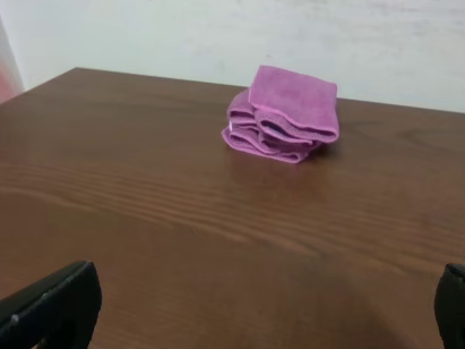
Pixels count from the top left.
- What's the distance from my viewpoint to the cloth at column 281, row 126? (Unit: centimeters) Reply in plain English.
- The distance between the lens and the cloth at column 281, row 126 is 41.1 centimeters.
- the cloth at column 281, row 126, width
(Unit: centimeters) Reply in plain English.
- The breadth of the cloth at column 281, row 126 is about 13.0 centimeters.
